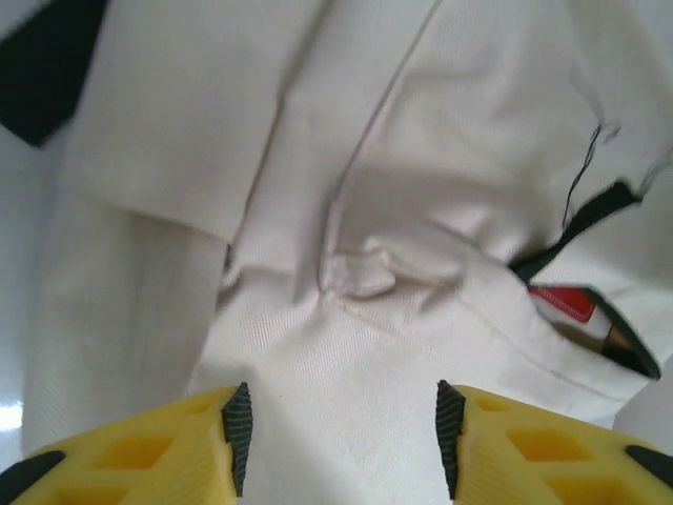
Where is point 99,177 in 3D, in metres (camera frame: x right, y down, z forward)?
(-0.061, -0.019, 0.105)

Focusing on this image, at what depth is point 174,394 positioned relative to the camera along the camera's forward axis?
4.49 inches

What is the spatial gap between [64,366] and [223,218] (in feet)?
0.18

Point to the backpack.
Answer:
(400, 158)

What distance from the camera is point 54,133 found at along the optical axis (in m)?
0.13

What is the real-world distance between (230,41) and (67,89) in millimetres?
53

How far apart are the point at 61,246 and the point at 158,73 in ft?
0.18

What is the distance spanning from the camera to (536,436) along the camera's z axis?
0.07 meters

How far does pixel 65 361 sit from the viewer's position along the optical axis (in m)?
0.10

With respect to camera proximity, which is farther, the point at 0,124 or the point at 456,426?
the point at 0,124

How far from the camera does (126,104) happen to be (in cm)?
11.3

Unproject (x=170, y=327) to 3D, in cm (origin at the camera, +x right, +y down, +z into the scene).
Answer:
(-4.5, 2.1, 11.2)

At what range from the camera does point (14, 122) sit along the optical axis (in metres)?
0.12

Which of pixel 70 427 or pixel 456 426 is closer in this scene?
pixel 456 426

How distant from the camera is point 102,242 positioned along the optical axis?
10.8 centimetres

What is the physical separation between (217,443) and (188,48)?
107 millimetres

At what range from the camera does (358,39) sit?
0.14 m

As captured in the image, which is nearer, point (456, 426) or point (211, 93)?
point (456, 426)
